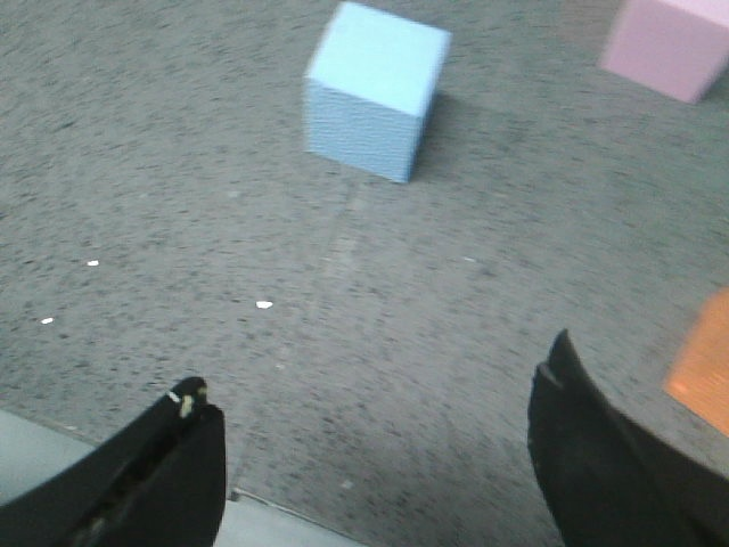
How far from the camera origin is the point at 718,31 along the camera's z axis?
0.325 metres

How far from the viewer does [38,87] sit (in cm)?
33.0

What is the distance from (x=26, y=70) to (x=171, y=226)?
0.140 meters

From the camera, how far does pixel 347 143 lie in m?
0.308

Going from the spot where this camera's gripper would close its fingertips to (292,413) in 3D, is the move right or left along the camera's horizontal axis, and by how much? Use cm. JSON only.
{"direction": "left", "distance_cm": 3.5}

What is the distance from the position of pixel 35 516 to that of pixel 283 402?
198 mm

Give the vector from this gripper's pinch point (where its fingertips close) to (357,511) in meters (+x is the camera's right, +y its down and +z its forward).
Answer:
(-0.005, 0.077, 0.130)

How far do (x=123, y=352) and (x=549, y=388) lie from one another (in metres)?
0.221

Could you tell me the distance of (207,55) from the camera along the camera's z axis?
1.156 feet

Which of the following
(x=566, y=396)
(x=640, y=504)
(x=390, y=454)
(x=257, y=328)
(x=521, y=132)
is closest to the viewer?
(x=640, y=504)

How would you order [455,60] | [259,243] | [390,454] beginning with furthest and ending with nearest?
1. [455,60]
2. [259,243]
3. [390,454]

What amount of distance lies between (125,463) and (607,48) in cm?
40.6

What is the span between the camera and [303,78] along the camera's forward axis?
1.156 feet

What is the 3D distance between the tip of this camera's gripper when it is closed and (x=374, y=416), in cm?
15.3

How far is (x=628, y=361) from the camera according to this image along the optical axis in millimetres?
287

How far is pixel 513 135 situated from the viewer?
0.346m

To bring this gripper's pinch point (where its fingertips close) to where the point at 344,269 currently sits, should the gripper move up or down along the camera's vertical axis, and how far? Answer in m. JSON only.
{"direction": "up", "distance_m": 0.027}

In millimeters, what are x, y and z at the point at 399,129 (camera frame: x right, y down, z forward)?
(19, -66, 285)

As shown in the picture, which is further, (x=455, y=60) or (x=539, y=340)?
(x=455, y=60)

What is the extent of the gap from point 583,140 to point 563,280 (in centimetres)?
10.0

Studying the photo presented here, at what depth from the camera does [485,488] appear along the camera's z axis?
0.255m

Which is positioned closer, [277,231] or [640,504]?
[640,504]

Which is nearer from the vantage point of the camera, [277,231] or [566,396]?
[566,396]

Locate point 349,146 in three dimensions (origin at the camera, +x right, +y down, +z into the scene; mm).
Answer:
(-7, -63, 311)

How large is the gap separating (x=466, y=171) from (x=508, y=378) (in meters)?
0.124

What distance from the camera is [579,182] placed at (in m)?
0.334

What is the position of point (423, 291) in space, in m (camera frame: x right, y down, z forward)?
(0.033, 0.016, 0.295)
